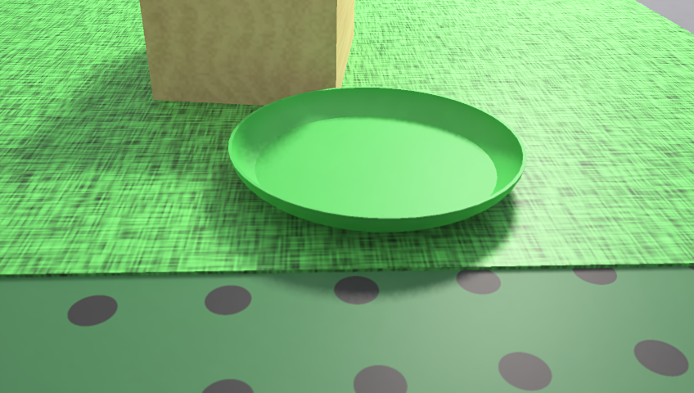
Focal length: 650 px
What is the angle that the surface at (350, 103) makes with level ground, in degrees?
47°
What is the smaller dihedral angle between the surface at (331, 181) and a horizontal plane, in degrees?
0°
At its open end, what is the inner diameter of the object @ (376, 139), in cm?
12.8 centimeters
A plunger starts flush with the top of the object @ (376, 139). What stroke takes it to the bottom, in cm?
1.2 centimeters
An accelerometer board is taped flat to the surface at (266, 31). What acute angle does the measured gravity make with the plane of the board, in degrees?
0°
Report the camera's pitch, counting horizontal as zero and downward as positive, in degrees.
30°
